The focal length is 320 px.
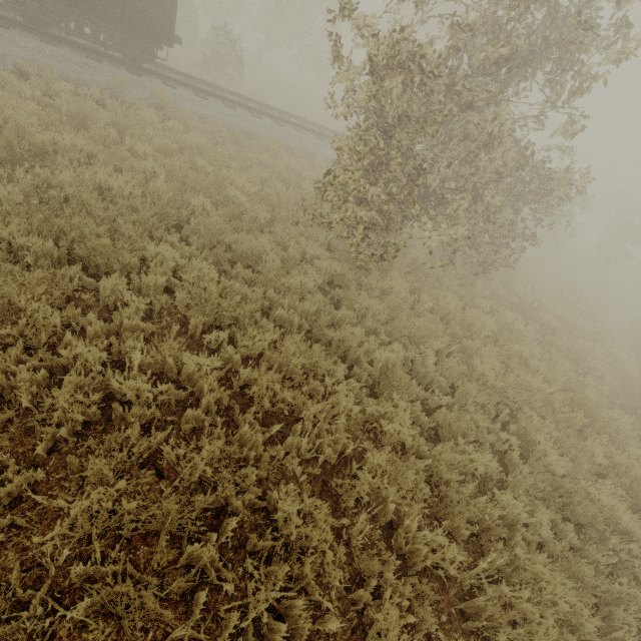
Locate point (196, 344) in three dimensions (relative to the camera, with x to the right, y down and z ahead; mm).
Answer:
(-1734, 330, 4492)

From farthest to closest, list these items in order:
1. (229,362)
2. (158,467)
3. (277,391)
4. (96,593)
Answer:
(229,362) > (277,391) > (158,467) > (96,593)

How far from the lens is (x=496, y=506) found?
14.1 feet

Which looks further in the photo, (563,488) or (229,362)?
(563,488)

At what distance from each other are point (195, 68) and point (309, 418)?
19.3 meters

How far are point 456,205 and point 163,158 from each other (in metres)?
6.89

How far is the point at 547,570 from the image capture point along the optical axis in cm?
334

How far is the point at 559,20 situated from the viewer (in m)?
5.75

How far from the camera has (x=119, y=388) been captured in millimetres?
3352

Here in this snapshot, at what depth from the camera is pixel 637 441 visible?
677cm

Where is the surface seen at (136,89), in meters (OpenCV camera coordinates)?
(-5.57, -7.00, 9.72)

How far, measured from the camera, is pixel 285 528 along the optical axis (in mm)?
3098

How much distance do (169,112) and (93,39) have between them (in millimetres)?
3043

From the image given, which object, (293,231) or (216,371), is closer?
(216,371)

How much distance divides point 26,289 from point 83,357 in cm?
99

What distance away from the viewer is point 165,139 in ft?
25.5

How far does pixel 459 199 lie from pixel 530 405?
4.59 metres

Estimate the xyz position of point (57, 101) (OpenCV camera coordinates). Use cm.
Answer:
(-620, -516, 756)

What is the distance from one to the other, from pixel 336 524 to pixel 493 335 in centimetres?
614

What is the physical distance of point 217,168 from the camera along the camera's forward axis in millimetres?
8555

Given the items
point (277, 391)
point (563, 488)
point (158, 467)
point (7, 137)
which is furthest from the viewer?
point (7, 137)

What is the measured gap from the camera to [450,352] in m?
7.05

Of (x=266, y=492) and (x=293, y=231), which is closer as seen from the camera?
(x=266, y=492)
